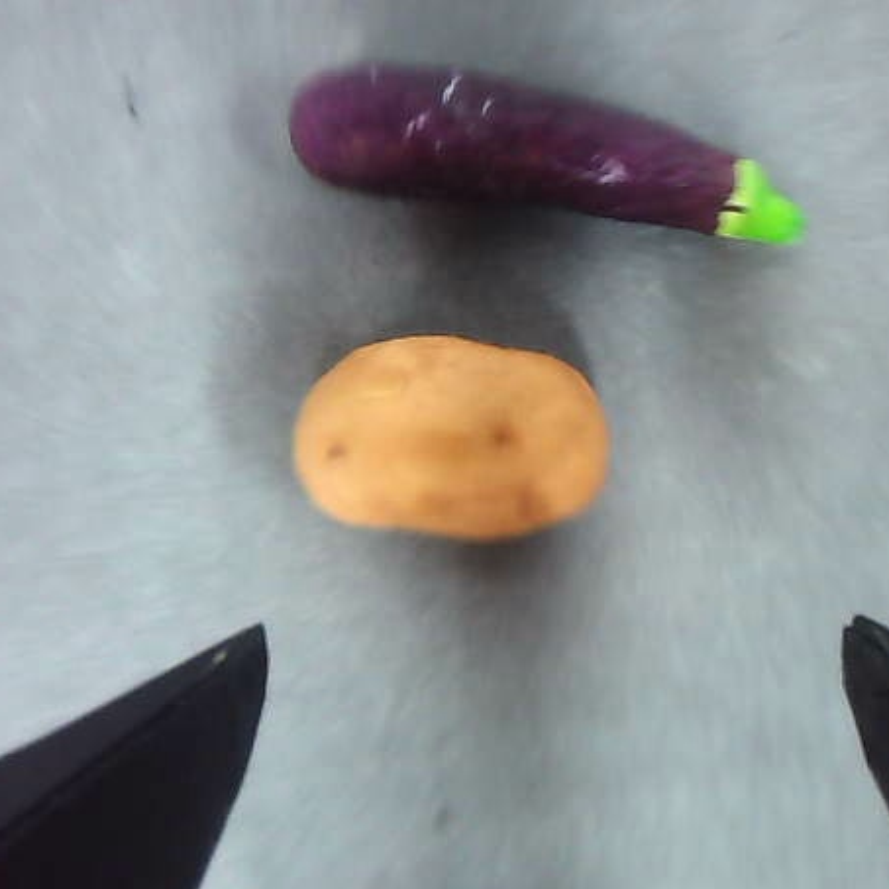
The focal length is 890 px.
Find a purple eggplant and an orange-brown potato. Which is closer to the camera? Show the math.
Purple eggplant: at (524, 154), depth ≈ 29.2 cm
Orange-brown potato: at (454, 436), depth ≈ 25.4 cm
Comparison: 25.4 < 29.2
Answer: orange-brown potato
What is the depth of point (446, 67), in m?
0.331
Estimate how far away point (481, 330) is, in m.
0.315
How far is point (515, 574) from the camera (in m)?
0.303
